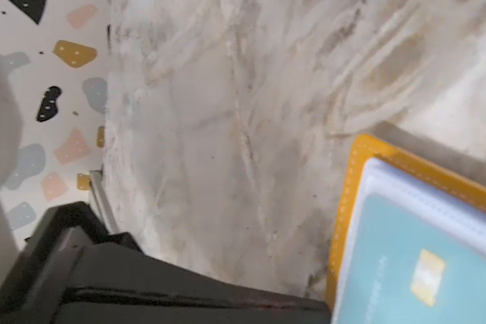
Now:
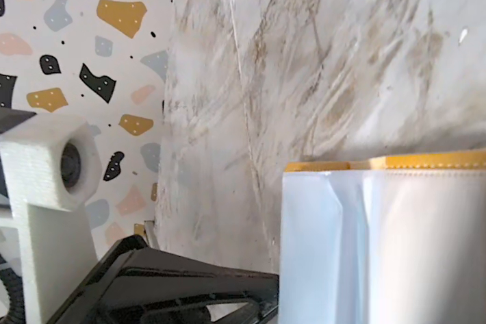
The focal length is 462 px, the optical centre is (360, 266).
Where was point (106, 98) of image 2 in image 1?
[35, 18]
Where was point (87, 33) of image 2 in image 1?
out of view
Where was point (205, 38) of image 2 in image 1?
out of view
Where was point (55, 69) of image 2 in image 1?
out of view
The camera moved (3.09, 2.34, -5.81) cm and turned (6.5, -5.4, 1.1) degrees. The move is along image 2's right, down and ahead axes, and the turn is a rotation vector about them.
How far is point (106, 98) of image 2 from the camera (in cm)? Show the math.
Same point in image 1: (35, 18)
Lens distortion: small, but non-square pixels can throw off triangulation
Depth by eye ≈ 59.7 cm
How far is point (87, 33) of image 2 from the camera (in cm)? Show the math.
Same point in image 1: out of view, so can't triangulate
Depth by eye ≈ 56.1 cm
